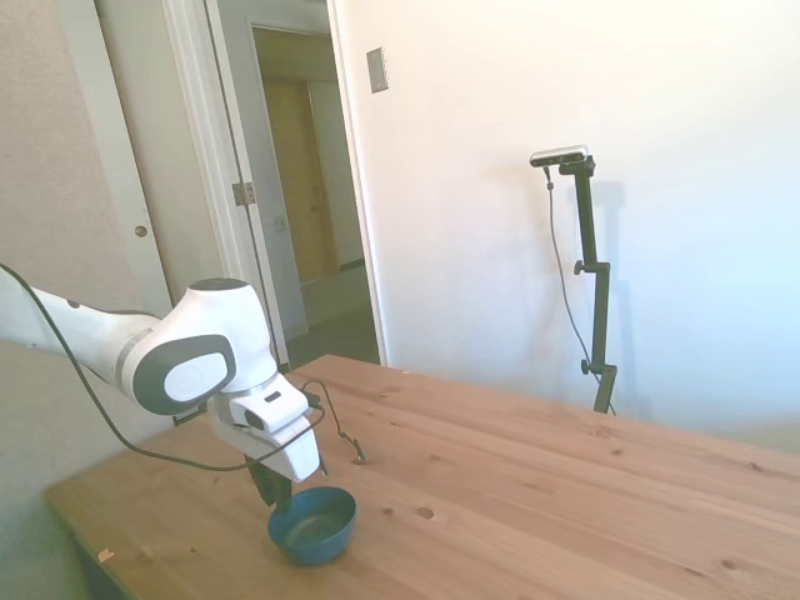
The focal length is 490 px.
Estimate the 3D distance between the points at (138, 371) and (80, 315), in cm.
11.3
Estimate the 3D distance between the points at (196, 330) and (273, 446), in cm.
18.3
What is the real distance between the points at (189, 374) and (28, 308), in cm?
17.2
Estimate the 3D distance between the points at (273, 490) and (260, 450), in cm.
7.7
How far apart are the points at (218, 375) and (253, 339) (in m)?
0.06
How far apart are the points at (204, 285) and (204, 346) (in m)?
0.08
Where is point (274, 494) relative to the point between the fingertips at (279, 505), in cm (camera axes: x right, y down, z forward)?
0.0, -2.8, -2.9
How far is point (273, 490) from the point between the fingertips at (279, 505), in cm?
4.6
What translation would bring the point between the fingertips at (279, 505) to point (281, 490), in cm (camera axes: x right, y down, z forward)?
1.1, -3.4, -3.1
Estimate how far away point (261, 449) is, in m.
0.65
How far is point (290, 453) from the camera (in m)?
0.60
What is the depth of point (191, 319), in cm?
55.2
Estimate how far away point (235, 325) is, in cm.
57.9
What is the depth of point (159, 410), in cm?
52.6
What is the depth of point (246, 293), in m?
0.59
